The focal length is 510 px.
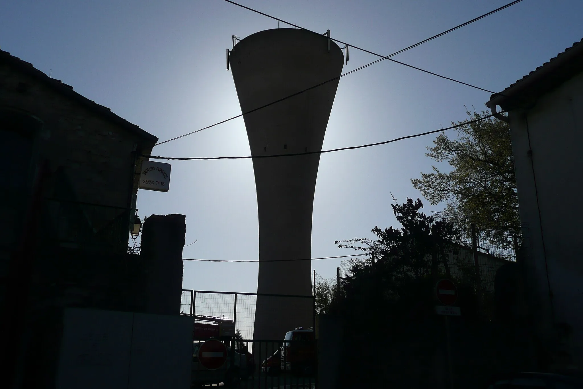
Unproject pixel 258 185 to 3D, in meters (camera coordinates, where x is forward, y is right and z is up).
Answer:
(21.55, -1.38, 0.37)

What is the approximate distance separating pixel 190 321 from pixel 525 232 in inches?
305

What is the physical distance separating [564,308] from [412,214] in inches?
140

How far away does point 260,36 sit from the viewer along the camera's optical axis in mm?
21859

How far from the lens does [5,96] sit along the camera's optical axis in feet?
33.1

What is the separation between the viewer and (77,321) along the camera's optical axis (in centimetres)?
699

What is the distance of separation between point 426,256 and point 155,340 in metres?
5.88

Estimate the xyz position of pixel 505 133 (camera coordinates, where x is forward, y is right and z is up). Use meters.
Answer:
(19.64, 8.20, 2.34)

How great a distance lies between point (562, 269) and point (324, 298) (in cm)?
978

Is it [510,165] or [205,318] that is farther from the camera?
[510,165]

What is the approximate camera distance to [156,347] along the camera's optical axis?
7.61m

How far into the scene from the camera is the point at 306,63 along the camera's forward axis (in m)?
21.4

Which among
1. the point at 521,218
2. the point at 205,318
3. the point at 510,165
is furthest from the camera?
the point at 510,165

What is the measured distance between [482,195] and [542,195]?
8013 millimetres

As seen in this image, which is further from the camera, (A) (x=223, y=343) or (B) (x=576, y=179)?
(B) (x=576, y=179)

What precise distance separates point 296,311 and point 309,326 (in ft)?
2.20

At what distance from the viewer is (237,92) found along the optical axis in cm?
2233

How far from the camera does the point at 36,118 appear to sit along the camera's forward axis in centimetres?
1021

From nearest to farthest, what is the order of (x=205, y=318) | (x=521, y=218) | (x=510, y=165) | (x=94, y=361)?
(x=94, y=361) → (x=205, y=318) → (x=521, y=218) → (x=510, y=165)

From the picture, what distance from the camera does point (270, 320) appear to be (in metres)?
13.2

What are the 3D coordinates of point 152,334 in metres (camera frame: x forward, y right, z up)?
(7.62, -2.07, -2.08)

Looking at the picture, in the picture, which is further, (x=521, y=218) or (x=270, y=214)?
(x=270, y=214)

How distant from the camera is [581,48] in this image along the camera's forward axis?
10102 millimetres
